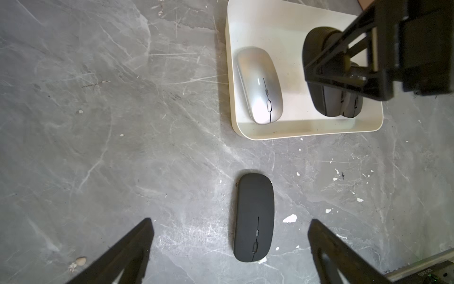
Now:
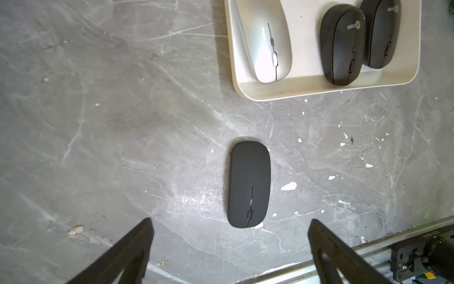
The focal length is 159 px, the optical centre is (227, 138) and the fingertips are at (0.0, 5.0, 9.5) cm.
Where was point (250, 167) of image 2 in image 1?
[256, 198]
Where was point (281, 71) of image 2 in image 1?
[275, 115]
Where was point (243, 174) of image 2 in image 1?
[249, 205]
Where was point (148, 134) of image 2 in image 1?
[164, 164]
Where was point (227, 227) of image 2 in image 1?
[232, 261]
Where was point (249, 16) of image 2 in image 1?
[249, 71]
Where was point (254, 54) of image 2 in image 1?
[252, 100]
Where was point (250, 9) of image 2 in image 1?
[250, 66]
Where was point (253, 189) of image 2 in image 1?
[259, 220]
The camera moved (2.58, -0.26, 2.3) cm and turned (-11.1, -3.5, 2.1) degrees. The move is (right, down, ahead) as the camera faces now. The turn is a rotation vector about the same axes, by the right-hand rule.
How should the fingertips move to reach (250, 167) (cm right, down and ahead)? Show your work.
Match in image 1: (256, 198)
Lens distortion: small
Corrected for the turn = (256, 198) rotated by (11.1, 3.5, -2.1) degrees = (266, 164)
Disparity in x = 266 - 250 = 16 px
Pixels from centre = 266 - 227 = 39 px
Depth = (focal length * move right - pixels from centre * move ahead) / disparity = (159 * 2.58 - 39 * 2.3) / 16 = (410.22 - 89.7) / 16 = 320.52 / 16 = 20.0 cm
Right of the camera ~ 2.9 cm
Down from the camera ~ 3.4 cm
Offset = (right, down, depth) - fingertips = (2.9, 3.4, 20.0) - (0.0, 5.0, 9.5) = (2.9, -1.6, 10.5) cm
Between the fingers? no
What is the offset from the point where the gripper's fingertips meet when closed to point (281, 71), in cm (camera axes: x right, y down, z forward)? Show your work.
Match in image 1: (275, 115)
Lens distortion: small
Corrected for the turn = (275, 115) rotated by (11.1, 3.5, -2.1) degrees = (287, 79)
Disparity in y = 79 - 71 = 8 px, too small to triangulate
Depth by eye ~ 20.0 cm
Right of the camera ~ 6.9 cm
Down from the camera ~ -7.9 cm
Offset = (right, down, depth) - fingertips = (6.9, -7.9, 20.0) - (0.0, 5.0, 9.5) = (6.9, -12.9, 10.5) cm
Between the fingers? no
